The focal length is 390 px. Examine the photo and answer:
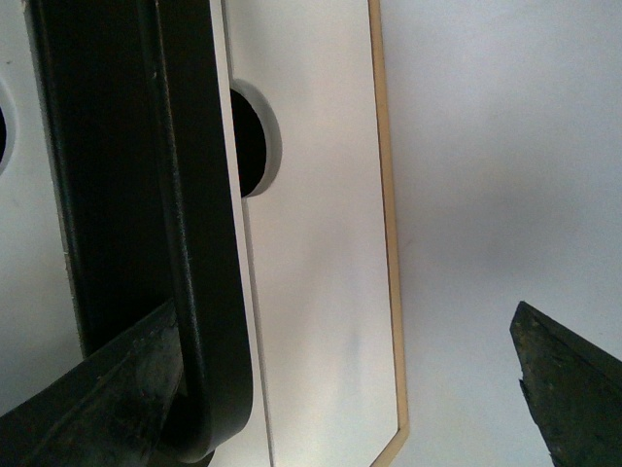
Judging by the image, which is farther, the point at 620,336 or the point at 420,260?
the point at 420,260

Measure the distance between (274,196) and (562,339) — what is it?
0.311ft

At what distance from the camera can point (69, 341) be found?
0.09 meters

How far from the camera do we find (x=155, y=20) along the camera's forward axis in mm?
73

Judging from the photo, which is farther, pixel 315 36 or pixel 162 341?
pixel 315 36

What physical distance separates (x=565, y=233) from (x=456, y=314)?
0.07m

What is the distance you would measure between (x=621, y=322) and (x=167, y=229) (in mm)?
189

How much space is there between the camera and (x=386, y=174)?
0.699ft

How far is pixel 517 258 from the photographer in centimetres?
18.8

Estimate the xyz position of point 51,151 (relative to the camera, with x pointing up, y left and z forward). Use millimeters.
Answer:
(19, 57, 84)

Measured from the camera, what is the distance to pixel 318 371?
0.16m

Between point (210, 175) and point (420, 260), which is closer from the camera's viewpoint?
point (210, 175)

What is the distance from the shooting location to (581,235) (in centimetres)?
17.1

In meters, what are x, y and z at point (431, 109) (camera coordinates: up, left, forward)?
(0.068, -0.063, 0.202)

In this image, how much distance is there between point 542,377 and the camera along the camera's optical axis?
0.09 metres

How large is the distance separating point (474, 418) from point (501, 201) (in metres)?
0.12

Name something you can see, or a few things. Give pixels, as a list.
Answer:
- handle (147, 195)

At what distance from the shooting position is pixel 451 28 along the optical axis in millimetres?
190
